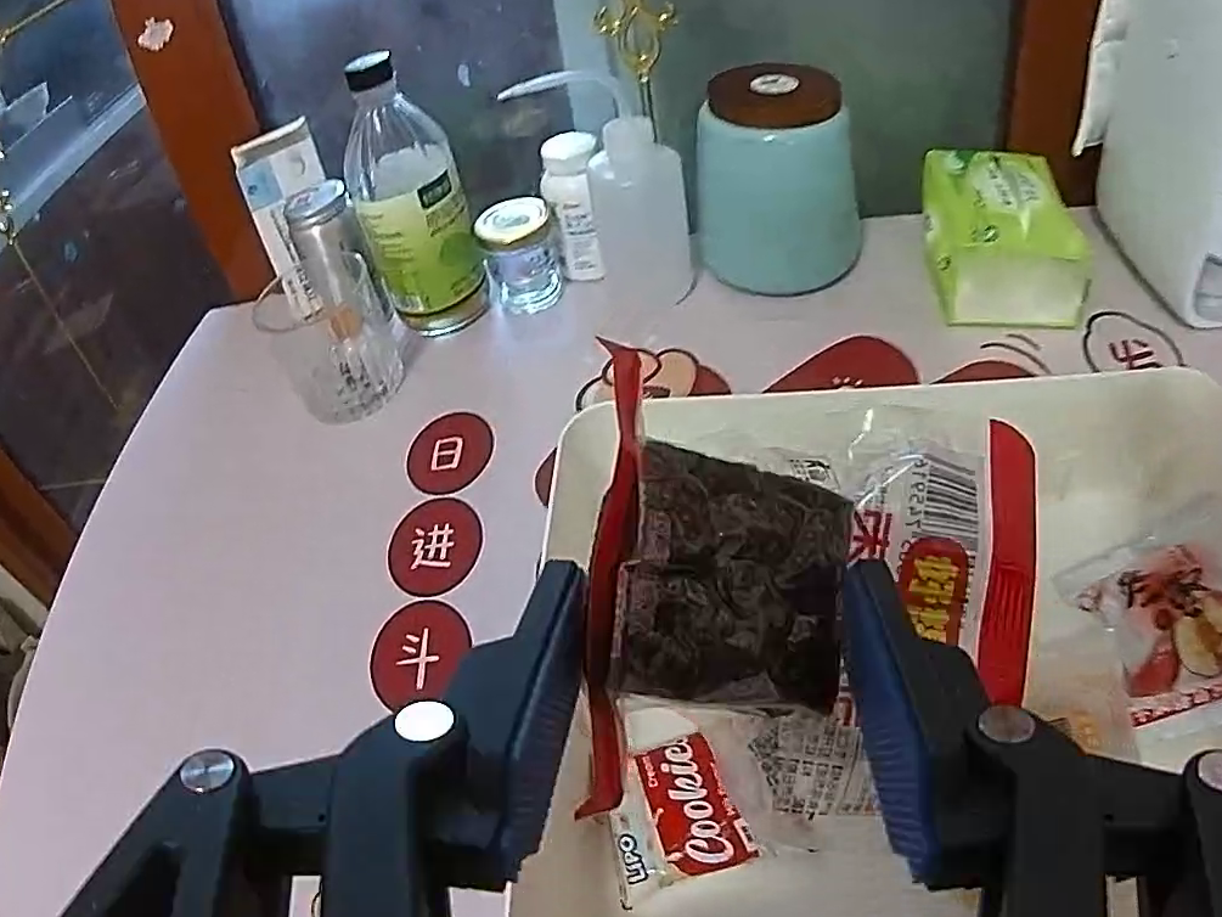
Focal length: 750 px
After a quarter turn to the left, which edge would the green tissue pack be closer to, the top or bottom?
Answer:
Top
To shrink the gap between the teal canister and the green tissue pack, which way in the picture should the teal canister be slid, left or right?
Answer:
Right
